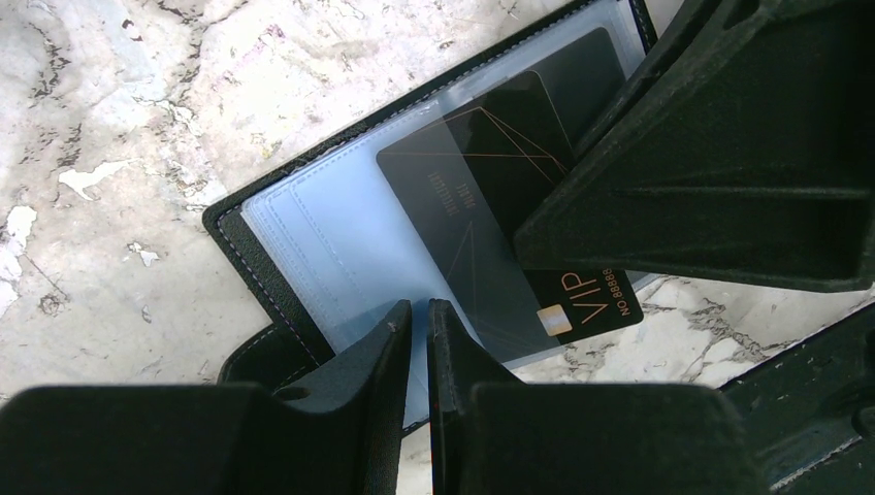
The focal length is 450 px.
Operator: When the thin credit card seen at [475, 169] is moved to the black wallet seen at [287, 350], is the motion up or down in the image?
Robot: Down
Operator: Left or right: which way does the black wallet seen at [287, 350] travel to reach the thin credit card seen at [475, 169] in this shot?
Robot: Right
